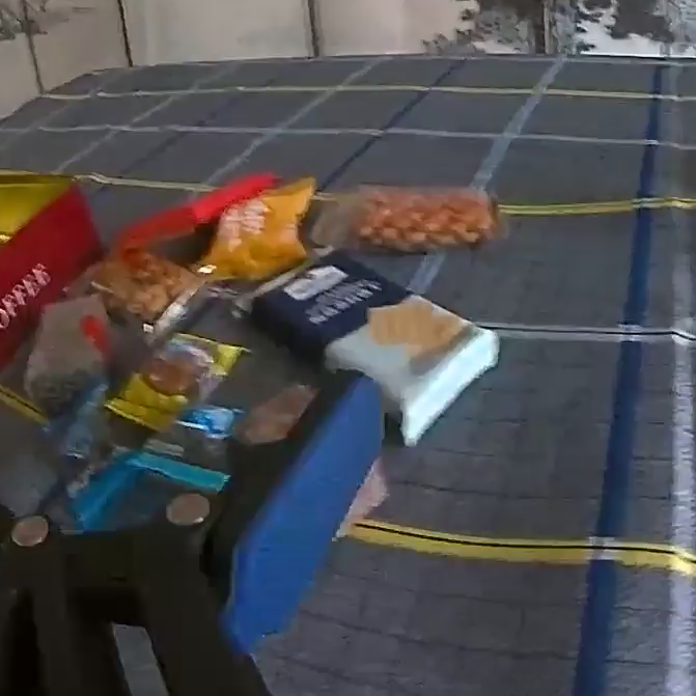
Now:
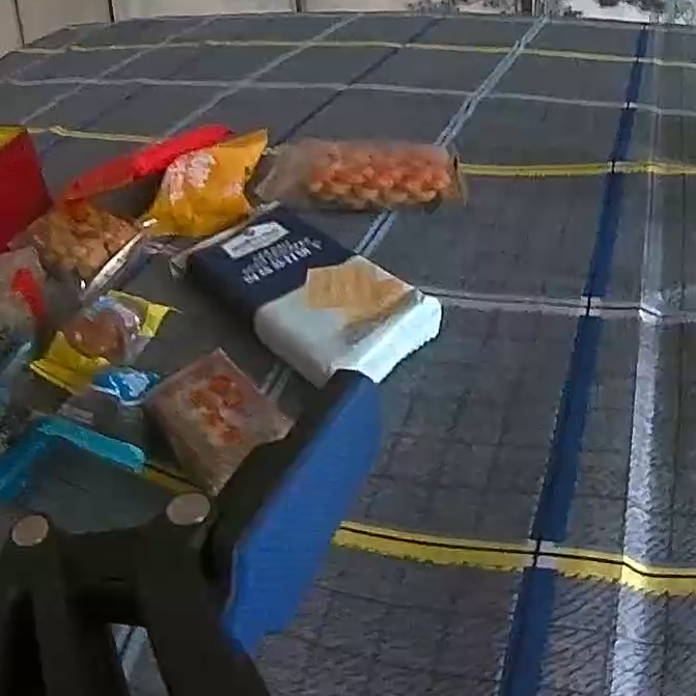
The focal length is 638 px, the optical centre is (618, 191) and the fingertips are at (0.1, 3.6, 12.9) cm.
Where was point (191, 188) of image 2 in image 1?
[248, 235]
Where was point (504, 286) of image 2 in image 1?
[550, 318]
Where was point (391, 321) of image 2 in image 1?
[453, 353]
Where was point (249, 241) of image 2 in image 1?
[311, 284]
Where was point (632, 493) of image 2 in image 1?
[677, 493]
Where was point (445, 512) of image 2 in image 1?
[515, 518]
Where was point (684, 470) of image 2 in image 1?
out of view
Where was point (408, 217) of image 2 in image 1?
[455, 256]
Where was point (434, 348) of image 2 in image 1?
[492, 375]
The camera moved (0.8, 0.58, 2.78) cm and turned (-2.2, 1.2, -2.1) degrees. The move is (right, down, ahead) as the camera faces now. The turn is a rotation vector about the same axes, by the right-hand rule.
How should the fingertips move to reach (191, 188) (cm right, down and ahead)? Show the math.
In image 1: (248, 235)
Lens distortion: too large to triangulate
Depth ≈ 25.7 cm
Right of the camera ≈ -20.6 cm
Down from the camera ≈ -0.2 cm
Offset = (right, down, depth) - fingertips = (-20.6, -0.2, 25.7) - (0.1, 3.6, 12.9) = (-20.7, -3.8, 12.8) cm
If I closed now, would that point be between the fingertips? no
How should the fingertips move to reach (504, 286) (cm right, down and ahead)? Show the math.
In image 1: (550, 318)
Lens distortion: small
Without the rotation = (550, 318) rotated by (2.2, -1.2, 2.1) degrees = (533, 290)
Parallax in x = 533 - 504 = 29 px
Pixels from centre = 533 - 618 = -85 px
Depth = (focal length × move right - pixels from centre × move ahead) / parallax = (638 × 0.8 - (-85) × 2.78) / 29 = (510.4 - (-236.3)) / 29 = 746.7 / 29 = 25.7 cm
Right of the camera = (x - centre x) × depth / focal length = (504 - 618) × 25.7 / 638 = -4.6 cm
Down from the camera = (y - centre y) × depth / focal length = (286 - 191) × 25.7 / 638 = 3.8 cm
Offset = (right, down, depth) - fingertips = (-4.6, 3.8, 25.7) - (0.1, 3.6, 12.9) = (-4.7, 0.2, 12.8) cm
If I closed now, would that point be between the fingertips? no
